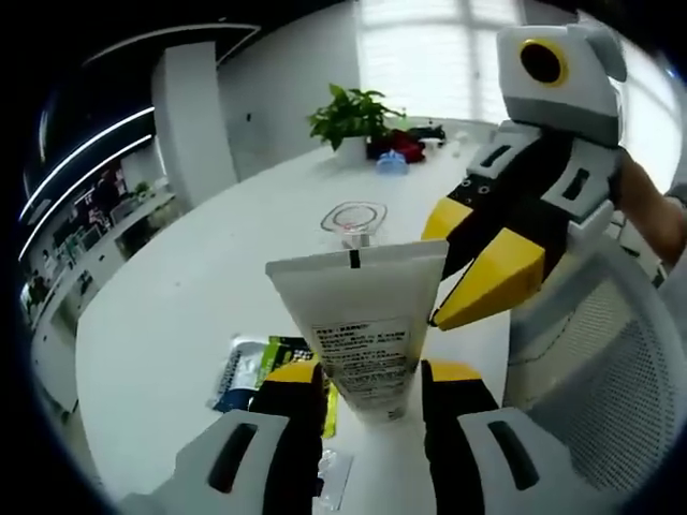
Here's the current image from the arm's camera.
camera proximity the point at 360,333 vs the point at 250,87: The point at 360,333
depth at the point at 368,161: 944 millimeters
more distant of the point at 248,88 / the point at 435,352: The point at 248,88
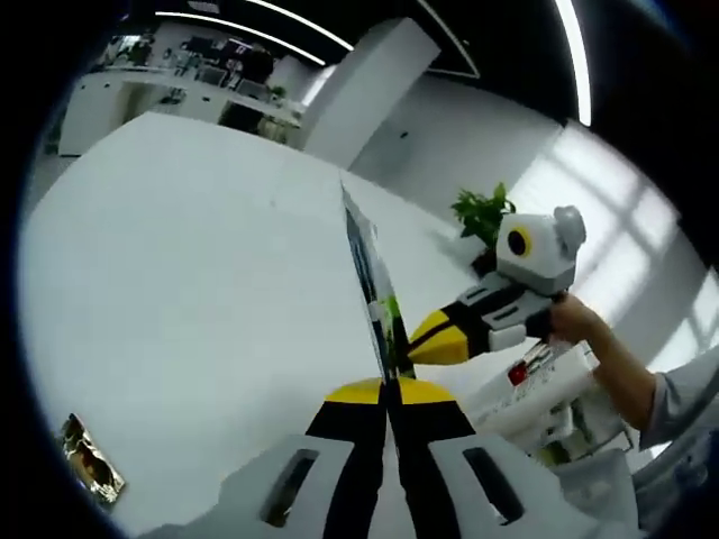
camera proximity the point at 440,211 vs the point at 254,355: The point at 254,355
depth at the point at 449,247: 1046 millimeters
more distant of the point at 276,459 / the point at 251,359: The point at 251,359
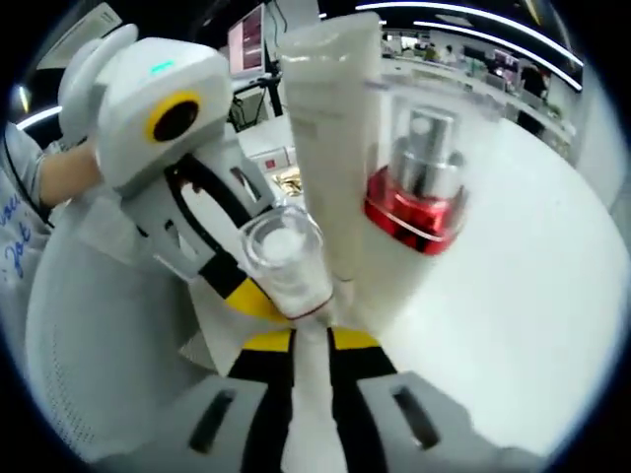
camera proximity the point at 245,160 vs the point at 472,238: The point at 245,160
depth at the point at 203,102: 64 millimeters
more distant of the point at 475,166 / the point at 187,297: The point at 475,166
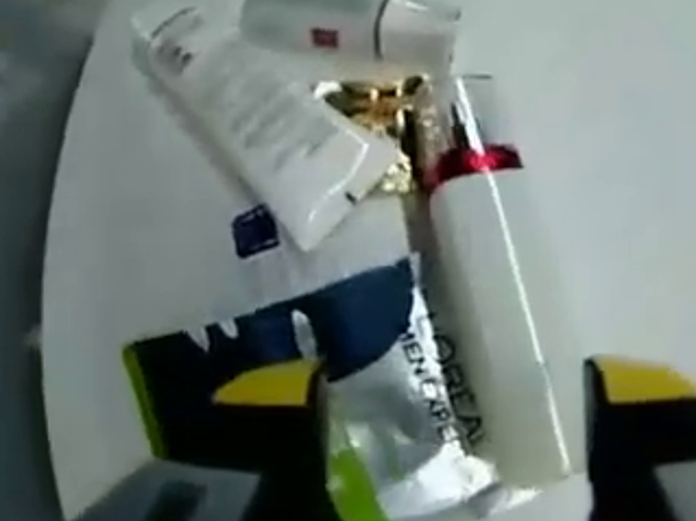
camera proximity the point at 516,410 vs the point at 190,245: The point at 516,410
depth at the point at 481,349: 162 millimeters
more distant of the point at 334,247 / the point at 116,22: The point at 116,22
